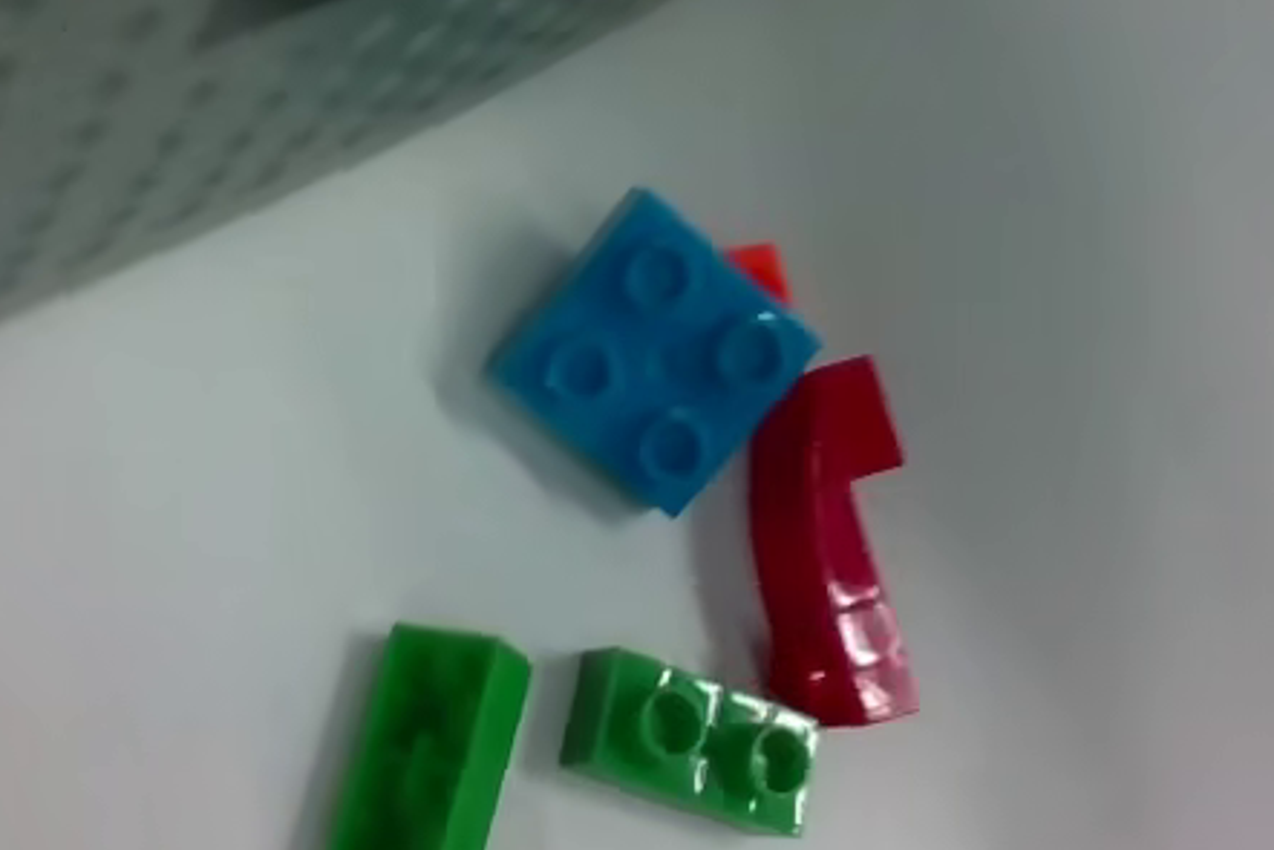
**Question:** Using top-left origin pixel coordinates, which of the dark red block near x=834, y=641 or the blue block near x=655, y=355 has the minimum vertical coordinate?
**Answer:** the blue block

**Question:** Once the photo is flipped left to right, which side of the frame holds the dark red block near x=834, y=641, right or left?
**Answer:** left

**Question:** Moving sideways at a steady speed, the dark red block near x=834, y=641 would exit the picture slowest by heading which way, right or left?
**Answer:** left

